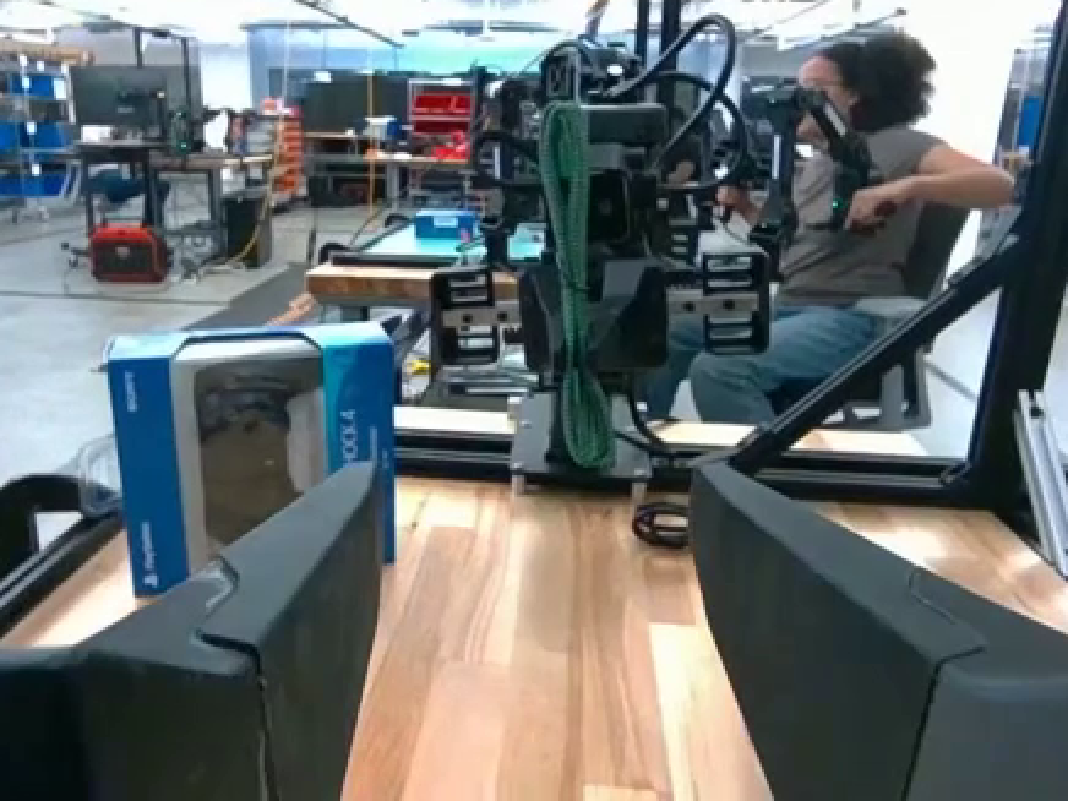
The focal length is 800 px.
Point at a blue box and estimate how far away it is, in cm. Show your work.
Location: (248, 407)
Edge pixels: (120, 467), (393, 438)
Apparent size = √((393 - 120)² + (467 - 438)²) = 275 px
True size ≈ 17.4 cm
Distance = focal length · true size / apparent size = 800 · 17.4 / 275 = 50.6 cm
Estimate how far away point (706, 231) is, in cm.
45.8
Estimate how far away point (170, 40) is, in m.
4.773
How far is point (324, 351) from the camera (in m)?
0.521
